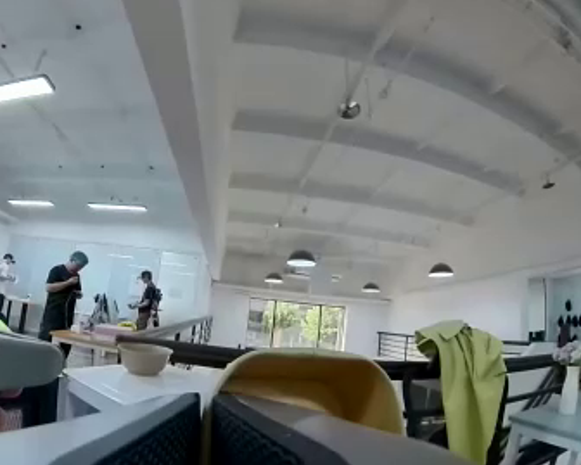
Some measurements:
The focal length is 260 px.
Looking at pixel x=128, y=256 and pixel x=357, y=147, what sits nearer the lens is pixel x=357, y=147.
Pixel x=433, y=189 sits 4.5 m from the camera.
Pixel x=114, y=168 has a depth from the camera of 3.8 m.
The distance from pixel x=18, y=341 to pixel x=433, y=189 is 5.1 m.
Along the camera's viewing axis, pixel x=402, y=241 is 5.8 m out.
